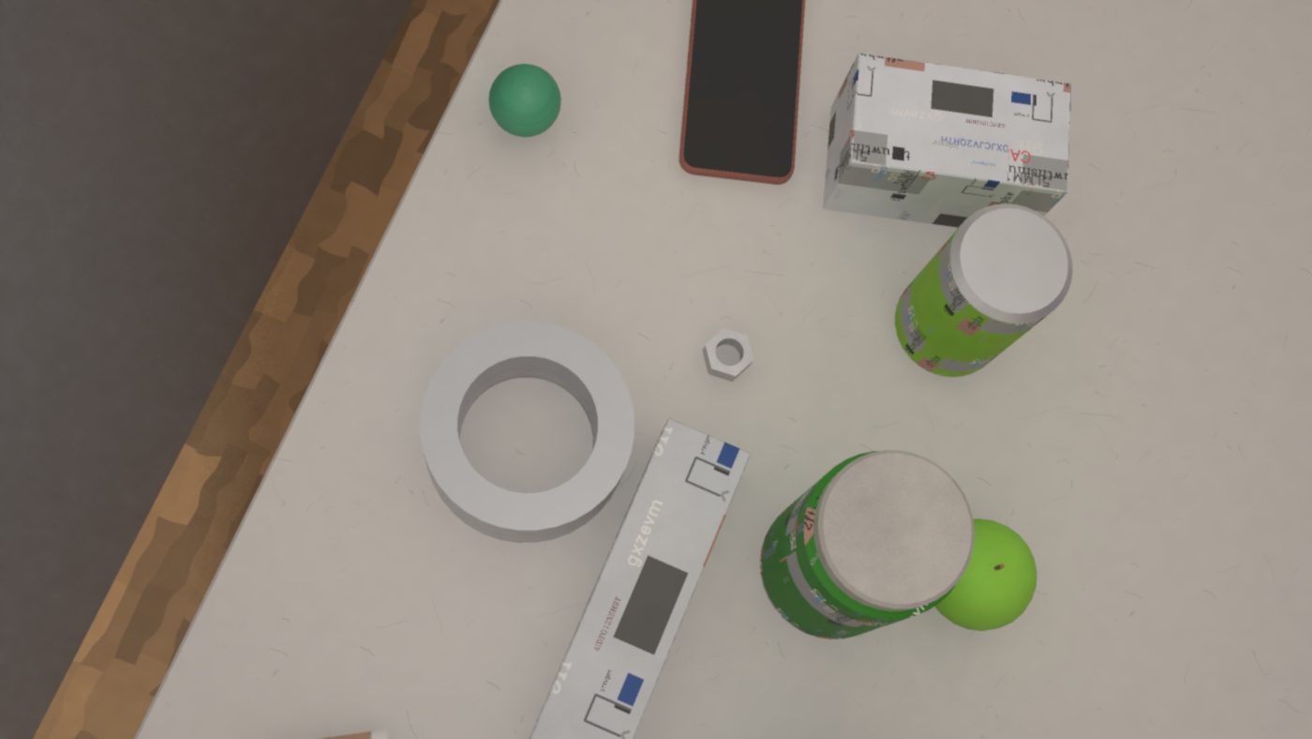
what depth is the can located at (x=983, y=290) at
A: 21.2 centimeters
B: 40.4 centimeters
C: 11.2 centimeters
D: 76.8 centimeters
D
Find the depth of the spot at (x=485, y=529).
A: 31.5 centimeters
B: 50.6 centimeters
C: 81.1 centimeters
C
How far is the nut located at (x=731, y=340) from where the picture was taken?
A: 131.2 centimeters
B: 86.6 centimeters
B
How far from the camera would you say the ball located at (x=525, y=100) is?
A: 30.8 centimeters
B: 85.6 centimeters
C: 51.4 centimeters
B
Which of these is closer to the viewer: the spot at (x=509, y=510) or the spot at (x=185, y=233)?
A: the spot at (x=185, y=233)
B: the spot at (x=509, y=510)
B
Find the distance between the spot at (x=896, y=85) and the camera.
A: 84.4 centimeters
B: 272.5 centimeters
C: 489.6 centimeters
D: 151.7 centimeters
A
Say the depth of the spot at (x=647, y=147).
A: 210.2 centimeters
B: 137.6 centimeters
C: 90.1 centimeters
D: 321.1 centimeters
C
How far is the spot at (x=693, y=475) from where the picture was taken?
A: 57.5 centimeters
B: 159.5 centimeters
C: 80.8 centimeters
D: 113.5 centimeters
C
